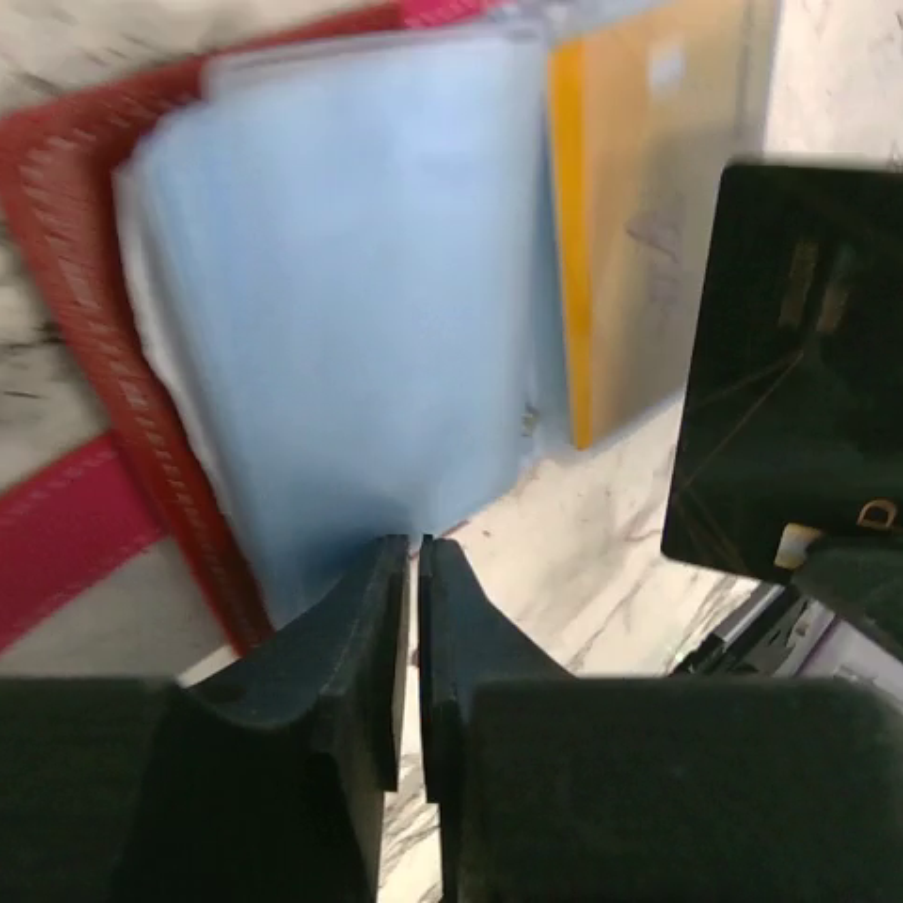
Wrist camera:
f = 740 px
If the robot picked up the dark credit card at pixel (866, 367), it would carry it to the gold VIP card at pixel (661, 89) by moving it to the left in the frame.
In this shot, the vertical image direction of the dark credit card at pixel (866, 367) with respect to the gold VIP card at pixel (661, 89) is down.
